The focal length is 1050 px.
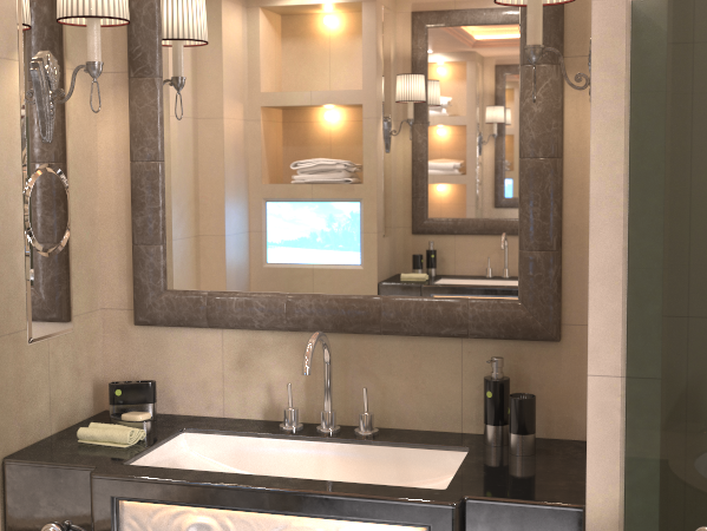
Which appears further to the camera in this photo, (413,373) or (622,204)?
(413,373)

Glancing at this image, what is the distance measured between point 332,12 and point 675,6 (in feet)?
6.73

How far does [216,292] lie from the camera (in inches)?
108

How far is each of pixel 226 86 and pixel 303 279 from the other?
54 cm

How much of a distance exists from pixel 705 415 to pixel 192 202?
2.07 meters

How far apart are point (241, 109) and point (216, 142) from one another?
109 millimetres

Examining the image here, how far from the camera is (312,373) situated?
272cm

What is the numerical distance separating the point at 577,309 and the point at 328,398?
2.14 ft

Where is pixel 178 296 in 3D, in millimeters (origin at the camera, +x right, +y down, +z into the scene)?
(-462, 83, 2763)

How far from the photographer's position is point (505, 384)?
249 cm

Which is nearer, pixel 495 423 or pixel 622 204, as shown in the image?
pixel 622 204

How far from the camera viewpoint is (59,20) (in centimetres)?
252

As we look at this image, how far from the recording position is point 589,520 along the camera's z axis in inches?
71.8

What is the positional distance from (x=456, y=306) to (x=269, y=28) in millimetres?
843

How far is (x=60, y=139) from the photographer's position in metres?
2.63

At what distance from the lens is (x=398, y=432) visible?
2.63 m

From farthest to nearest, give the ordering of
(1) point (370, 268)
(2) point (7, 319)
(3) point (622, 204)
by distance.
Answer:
1. (1) point (370, 268)
2. (2) point (7, 319)
3. (3) point (622, 204)

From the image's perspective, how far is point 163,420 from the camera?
2.77 metres

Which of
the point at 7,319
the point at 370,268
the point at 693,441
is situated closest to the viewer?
the point at 7,319

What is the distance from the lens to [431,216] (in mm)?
2580

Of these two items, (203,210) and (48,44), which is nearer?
(48,44)

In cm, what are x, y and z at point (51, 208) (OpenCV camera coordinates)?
(-75, -14, 260)

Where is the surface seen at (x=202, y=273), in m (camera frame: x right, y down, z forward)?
(-0.40, 0.02, 2.76)
